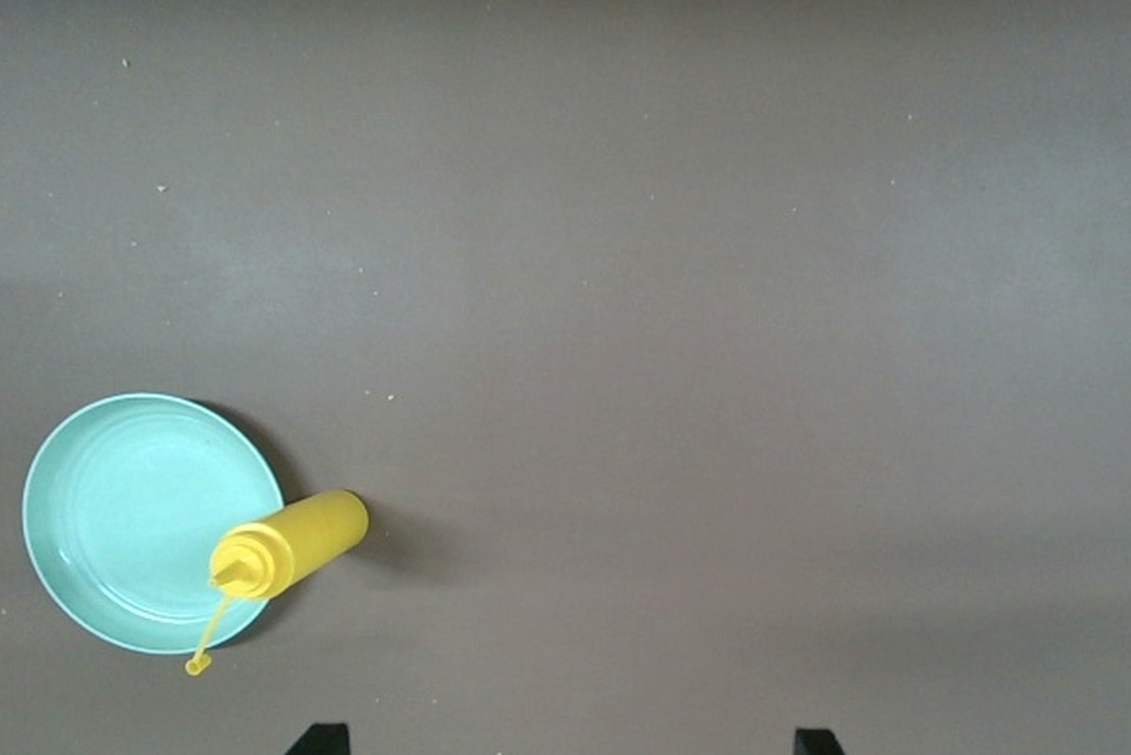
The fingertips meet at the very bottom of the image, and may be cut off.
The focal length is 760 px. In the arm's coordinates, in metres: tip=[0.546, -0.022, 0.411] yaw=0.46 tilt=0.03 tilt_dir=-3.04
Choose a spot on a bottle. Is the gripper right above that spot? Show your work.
Bottle: at (266, 555)
Going straight down, the gripper lands at: (622, 492)
Error right in the picture: about -0.203 m
Error up in the picture: about -0.015 m
Picture right, in the arm's axes = (cos(yaw), sin(yaw)) = (cos(0.46), sin(0.46)) = (0.896, 0.444)
Picture up, in the arm's axes = (-sin(yaw), cos(yaw)) = (-0.444, 0.896)
Move = error right * picture right + error up * picture up = -0.203 * (0.896, 0.444) + (-0.015) * (-0.444, 0.896) = (-0.175, -0.104) m
Target = tip + move = (0.546, -0.022) + (-0.175, -0.104) = (0.371, -0.126) m
Distance to move = sqrt((-0.175)^2 + (-0.104)^2) = 0.204 m
Lined up (within 0.02 m)? 0.204 >= 0.02, so no
